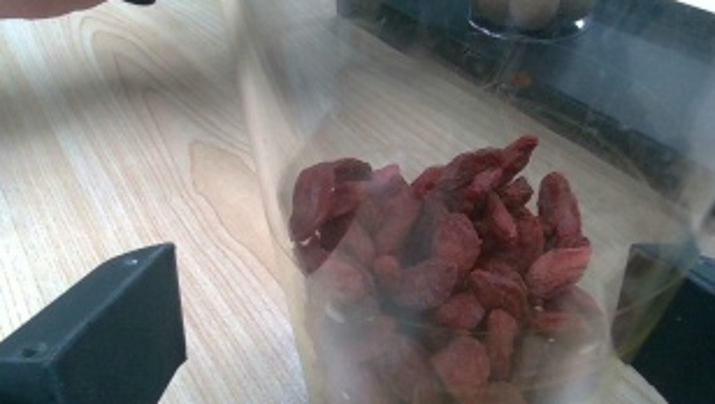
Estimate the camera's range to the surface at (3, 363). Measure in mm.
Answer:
Around 56 mm.
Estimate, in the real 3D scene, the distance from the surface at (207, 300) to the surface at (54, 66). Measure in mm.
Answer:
Around 201 mm.
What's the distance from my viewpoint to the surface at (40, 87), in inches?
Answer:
Around 10.3 in.
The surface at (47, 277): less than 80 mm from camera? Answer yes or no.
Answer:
No.
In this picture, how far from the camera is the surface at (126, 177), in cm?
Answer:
Around 20.0 cm.
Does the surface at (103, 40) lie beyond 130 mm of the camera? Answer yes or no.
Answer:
Yes.
